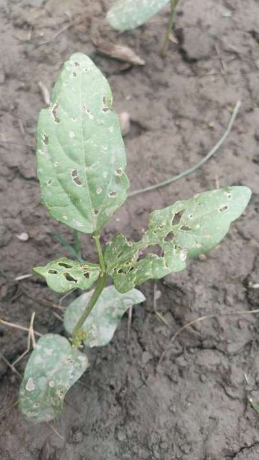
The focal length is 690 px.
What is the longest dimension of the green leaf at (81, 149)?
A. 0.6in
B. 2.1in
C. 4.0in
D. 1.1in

B

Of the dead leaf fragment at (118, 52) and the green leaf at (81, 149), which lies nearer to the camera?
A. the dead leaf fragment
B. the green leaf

B

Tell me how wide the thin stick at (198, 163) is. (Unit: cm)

0.2cm

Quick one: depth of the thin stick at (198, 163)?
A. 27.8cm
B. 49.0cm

A

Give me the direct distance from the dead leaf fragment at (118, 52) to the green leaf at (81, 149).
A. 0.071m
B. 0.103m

B

